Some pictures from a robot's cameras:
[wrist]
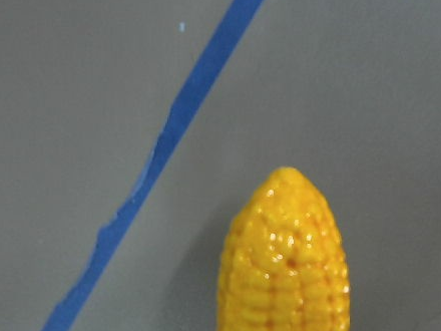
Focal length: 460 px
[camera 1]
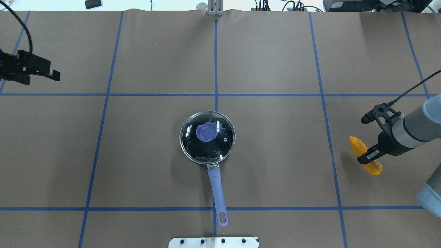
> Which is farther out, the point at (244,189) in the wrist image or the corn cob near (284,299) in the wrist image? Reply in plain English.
The point at (244,189) in the wrist image is deeper.
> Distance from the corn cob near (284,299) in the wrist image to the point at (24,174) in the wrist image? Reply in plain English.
~0.125 m
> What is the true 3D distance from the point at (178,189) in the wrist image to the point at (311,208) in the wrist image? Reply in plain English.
~0.069 m
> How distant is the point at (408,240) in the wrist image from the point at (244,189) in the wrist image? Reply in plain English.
I'd say 0.068 m.
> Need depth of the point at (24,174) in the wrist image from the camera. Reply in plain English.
Somewhere near 0.196 m.
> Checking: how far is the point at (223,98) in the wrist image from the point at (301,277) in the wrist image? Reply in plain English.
Roughly 0.081 m in a straight line.
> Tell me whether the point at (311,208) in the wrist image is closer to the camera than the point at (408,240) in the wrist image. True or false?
True
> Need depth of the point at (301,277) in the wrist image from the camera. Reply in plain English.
It's about 0.128 m away.
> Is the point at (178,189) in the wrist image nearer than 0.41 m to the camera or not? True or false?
True
